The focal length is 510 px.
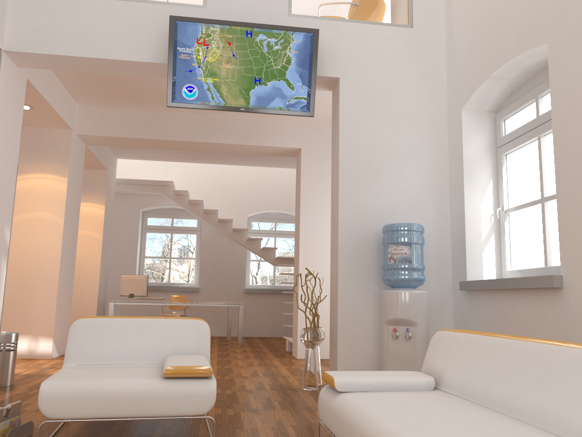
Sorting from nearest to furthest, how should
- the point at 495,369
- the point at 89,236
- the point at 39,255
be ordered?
1. the point at 495,369
2. the point at 39,255
3. the point at 89,236

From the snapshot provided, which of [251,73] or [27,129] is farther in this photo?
[27,129]

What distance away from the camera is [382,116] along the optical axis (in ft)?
16.7

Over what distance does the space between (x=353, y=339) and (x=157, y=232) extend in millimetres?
7440

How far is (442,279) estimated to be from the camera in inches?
193

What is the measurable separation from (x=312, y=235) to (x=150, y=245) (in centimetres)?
679

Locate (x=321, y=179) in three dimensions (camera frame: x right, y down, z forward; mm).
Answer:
(446, -563, 7454)

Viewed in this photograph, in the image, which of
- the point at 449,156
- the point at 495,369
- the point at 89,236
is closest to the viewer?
the point at 495,369

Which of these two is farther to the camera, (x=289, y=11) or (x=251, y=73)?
(x=289, y=11)

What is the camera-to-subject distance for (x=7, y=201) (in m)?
4.91

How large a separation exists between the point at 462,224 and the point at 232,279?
6944 mm

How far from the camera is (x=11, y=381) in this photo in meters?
4.49

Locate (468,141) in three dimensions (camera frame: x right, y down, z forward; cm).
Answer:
(167, -72, 484)

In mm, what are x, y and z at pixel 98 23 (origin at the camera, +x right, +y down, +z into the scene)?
(-1816, -1838, 4837)

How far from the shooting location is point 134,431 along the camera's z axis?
3064 millimetres

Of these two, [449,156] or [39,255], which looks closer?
[449,156]

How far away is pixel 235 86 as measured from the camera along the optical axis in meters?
4.80

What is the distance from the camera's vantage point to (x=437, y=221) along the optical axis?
4994 millimetres

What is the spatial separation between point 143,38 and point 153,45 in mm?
114

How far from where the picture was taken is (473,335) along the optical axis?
2.51 meters

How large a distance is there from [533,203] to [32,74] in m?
5.08

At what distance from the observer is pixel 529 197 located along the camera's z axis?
484 cm

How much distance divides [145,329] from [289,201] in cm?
814
